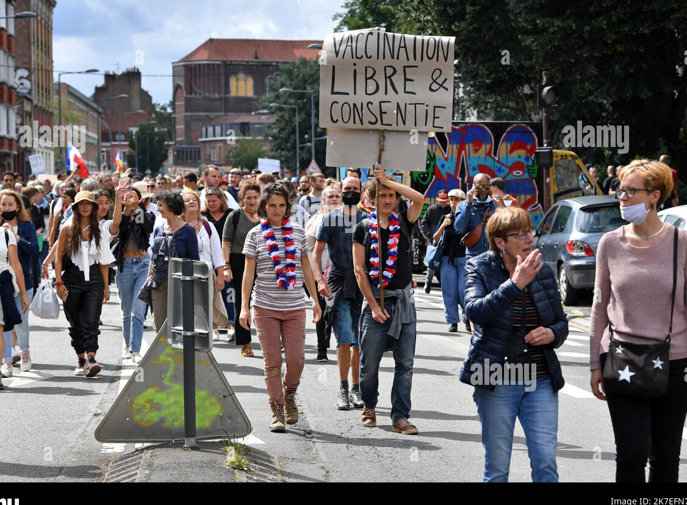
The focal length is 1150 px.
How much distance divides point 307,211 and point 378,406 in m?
7.28

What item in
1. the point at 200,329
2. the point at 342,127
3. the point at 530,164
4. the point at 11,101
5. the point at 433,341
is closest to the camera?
the point at 200,329

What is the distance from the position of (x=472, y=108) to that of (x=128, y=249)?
108 ft

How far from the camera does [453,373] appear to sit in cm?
1164

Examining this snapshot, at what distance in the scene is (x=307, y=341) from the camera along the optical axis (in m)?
14.2

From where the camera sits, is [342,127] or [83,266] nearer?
[342,127]

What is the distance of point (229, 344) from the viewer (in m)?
14.0

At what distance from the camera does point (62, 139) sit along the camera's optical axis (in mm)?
30806

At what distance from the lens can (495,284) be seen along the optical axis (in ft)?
18.0

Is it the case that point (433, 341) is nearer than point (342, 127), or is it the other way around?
point (342, 127)

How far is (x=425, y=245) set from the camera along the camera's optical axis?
23.7 meters

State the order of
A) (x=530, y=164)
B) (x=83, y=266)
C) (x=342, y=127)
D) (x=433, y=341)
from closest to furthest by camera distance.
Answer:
(x=342, y=127) < (x=83, y=266) < (x=433, y=341) < (x=530, y=164)

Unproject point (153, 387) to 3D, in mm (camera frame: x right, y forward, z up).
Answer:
(-1242, 7485, -883)

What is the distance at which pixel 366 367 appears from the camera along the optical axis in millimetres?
8635

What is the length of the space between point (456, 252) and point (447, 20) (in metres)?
19.8

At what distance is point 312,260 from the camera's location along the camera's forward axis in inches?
432

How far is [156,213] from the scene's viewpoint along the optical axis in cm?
1452

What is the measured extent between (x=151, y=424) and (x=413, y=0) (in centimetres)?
2974

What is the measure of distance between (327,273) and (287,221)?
4.06 ft

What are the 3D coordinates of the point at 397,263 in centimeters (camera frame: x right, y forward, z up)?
(40, 857, -8)

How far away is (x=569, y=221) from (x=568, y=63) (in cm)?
1126

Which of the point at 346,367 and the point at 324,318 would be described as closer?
the point at 346,367

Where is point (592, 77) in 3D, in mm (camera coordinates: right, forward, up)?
(5961, 27536, 4197)
